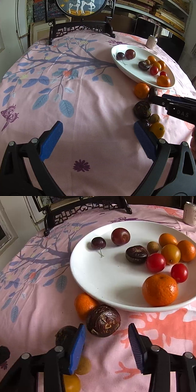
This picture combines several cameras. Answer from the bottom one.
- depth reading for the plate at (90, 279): 181 millimetres
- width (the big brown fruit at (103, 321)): 38 millimetres
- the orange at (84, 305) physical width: 27 millimetres
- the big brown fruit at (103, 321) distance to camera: 124 millimetres
